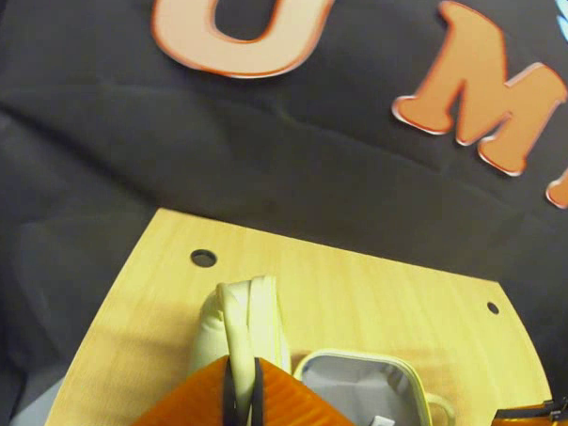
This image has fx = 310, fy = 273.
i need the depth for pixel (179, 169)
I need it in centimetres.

The camera is 56.6 cm from pixel (179, 169).

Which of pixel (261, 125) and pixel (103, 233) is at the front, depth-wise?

Going with pixel (261, 125).

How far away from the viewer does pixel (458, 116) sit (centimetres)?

That's 45.2 cm.

